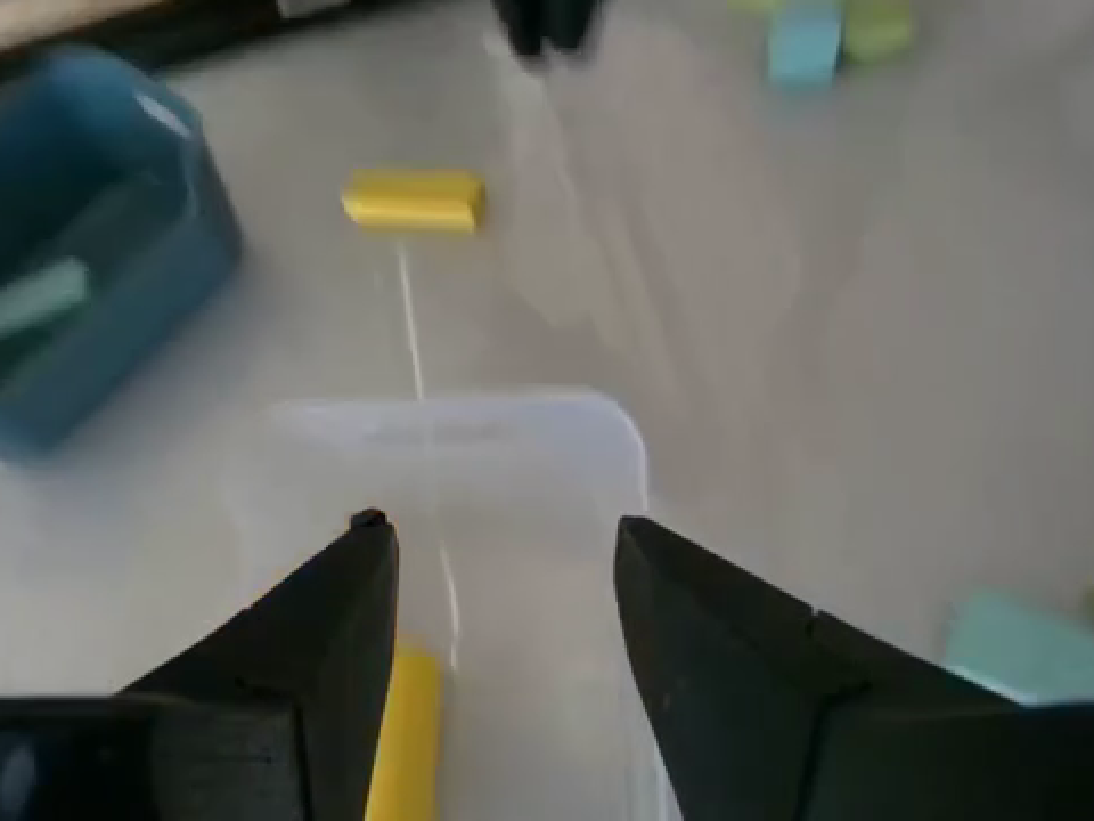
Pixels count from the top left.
Drawing a vertical line through the light green block at pixel x=878, y=33, how many of the yellow block at pixel x=422, y=201 and the light green block at pixel x=878, y=33 lie strictly to its left in the picture: one or none?

One.

Nudging the dark blue-grey bin at pixel x=74, y=181 so it sits further from the image's vertical centre line means moving it which way, left or right?

Left.

Someone named the side of the light green block at pixel x=878, y=33 that the yellow block at pixel x=422, y=201 is on and got it right. Which side did they name, right or left?

Left.

